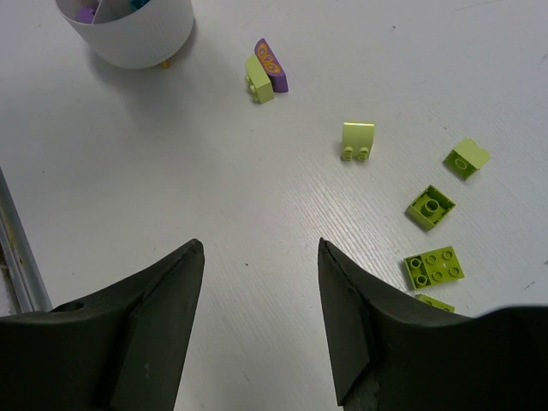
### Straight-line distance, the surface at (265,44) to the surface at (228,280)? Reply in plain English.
Around 28.4 cm, point to point.

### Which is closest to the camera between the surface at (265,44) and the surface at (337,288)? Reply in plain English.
I'd say the surface at (337,288).

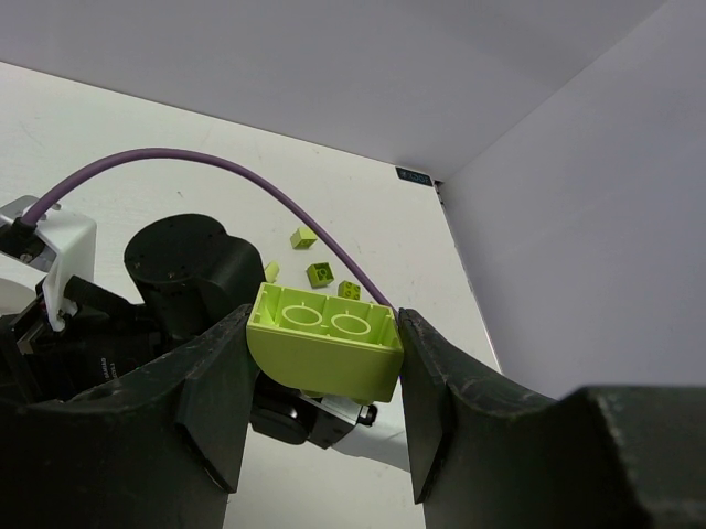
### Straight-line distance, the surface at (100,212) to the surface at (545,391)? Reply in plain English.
Around 81.9 cm, point to point.

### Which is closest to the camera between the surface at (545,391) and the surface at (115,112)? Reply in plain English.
I'd say the surface at (115,112).

